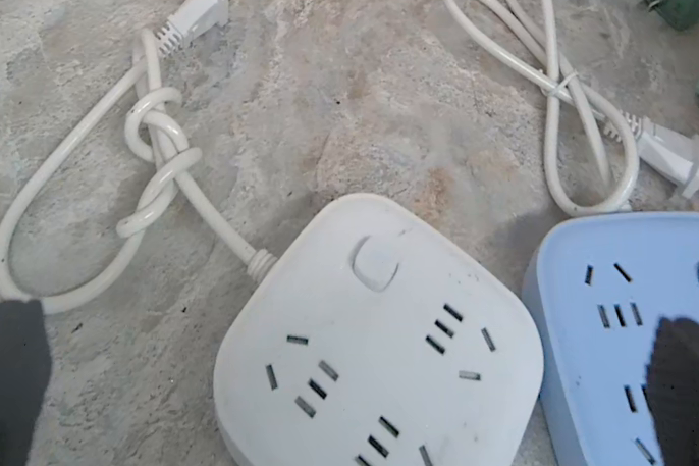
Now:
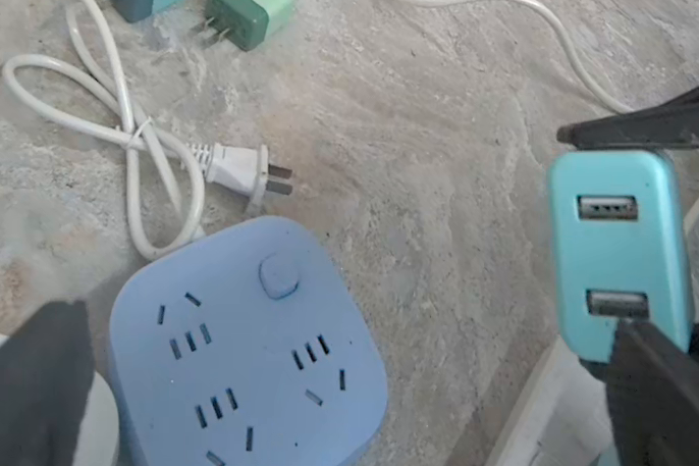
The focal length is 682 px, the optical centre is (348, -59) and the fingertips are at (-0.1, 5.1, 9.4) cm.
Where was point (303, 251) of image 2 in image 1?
out of view
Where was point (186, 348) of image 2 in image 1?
[616, 320]
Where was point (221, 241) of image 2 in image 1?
[654, 223]
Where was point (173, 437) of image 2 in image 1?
[600, 407]
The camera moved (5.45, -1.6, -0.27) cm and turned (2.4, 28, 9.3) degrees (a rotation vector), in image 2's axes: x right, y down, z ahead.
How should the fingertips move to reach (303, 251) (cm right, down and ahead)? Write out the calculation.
Match in image 1: out of view, so can't triangulate
Depth ~ 31.2 cm
Right of the camera ~ -2.0 cm
Down from the camera ~ 13.2 cm
Offset = (right, down, depth) - fingertips = (-2.0, 13.2, 31.2) - (-0.1, 5.1, 9.4) = (-1.9, 8.1, 21.8) cm
If I closed now, would that point be between the fingertips? no
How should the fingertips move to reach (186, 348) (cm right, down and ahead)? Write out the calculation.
Match in image 1: (616, 320)
Lens distortion: small
With the camera's turn undone = (616, 320) rotated by (-2.4, -28, -9.3) degrees = (329, 305)
Parallax in x = 329 - 186 = 143 px
Pixels from centre = 329 - 348 = -19 px
Depth = (focal length * move right - pixels from centre * move ahead) / parallax = (682 * 5.45 - (-19) * (-0.27)) / 143 = (3716.9 - 5.13) / 143 = 3711.77 / 143 = 26.0 cm
Right of the camera ~ -6.1 cm
Down from the camera ~ 14.5 cm
Offset = (right, down, depth) - fingertips = (-6.1, 14.5, 26.0) - (-0.1, 5.1, 9.4) = (-6.0, 9.4, 16.6) cm
If I closed now, would that point be between the fingertips? no
